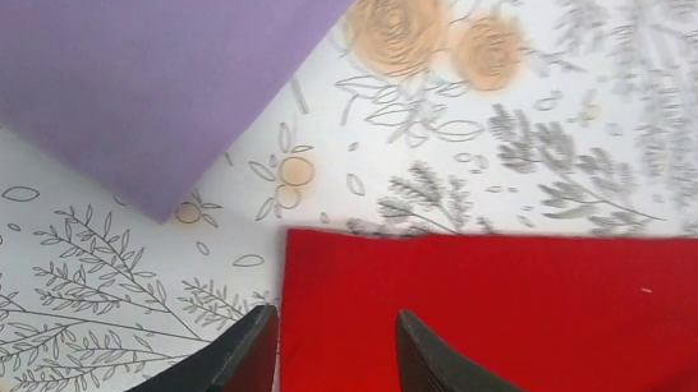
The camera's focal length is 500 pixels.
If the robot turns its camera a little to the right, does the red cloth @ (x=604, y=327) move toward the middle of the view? yes
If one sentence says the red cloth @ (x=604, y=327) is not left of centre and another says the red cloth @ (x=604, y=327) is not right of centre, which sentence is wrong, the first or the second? the second
